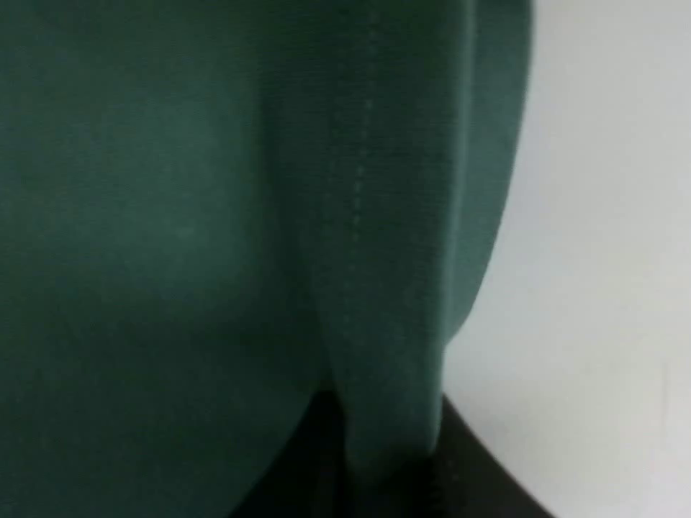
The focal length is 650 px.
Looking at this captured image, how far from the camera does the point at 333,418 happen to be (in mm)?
102

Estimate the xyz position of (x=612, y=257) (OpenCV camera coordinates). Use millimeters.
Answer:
(46, 0, 112)

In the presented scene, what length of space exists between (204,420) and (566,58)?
8.9 cm

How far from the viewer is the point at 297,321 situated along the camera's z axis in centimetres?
11.5

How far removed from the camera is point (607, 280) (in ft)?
0.370

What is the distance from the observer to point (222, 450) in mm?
122

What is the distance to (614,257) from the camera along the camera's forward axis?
0.112 m

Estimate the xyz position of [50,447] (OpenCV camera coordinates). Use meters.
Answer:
(-0.055, 0.035, 0.123)

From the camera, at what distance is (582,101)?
0.347 feet

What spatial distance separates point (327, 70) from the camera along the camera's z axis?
0.340ft

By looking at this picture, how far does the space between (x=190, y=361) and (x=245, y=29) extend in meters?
0.058

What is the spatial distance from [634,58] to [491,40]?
22 millimetres

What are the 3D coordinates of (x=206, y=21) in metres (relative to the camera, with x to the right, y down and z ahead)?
(-0.021, -0.037, 0.102)

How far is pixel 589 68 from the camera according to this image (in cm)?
10.4

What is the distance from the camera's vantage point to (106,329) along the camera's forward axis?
117mm

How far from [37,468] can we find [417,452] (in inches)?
2.94

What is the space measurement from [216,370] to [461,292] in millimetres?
47

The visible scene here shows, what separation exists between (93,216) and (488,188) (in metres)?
0.067
